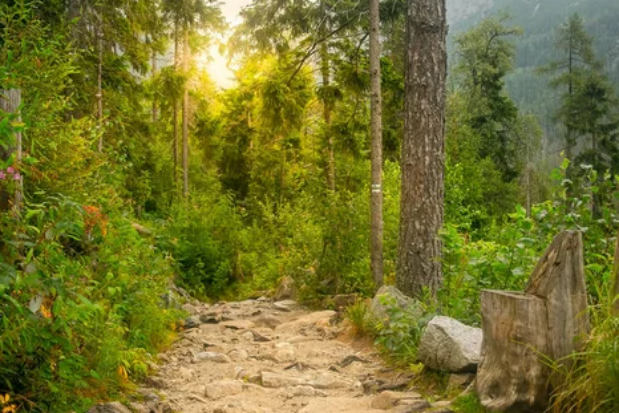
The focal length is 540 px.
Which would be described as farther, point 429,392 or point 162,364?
point 162,364

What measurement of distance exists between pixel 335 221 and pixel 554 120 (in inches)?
1165

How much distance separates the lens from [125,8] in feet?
47.6

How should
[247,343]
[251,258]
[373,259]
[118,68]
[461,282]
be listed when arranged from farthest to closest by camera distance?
[251,258] → [118,68] → [373,259] → [247,343] → [461,282]

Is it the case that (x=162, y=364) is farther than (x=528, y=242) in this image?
Yes

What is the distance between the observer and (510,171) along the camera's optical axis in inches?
1369

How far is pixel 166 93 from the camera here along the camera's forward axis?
23938 millimetres

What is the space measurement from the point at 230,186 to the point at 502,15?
2270 cm

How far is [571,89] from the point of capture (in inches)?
1473

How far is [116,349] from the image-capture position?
5470 millimetres

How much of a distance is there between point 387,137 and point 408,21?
8224 millimetres

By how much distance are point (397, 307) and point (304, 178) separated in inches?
400

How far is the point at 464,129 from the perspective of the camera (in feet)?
96.0

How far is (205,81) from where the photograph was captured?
2752 cm

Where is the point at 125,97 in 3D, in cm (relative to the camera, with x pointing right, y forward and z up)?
(-558, 1672, 330)

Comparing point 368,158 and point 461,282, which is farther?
point 368,158

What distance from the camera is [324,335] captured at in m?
9.12

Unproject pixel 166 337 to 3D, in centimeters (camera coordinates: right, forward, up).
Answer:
(-219, 832, -202)

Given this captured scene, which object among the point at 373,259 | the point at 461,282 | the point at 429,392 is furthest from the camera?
the point at 373,259

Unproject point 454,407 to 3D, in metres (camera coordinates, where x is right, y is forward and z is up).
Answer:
(1.29, 4.68, -1.77)

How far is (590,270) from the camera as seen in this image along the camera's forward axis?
539 centimetres

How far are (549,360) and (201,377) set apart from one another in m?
4.38

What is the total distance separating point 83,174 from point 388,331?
162 inches
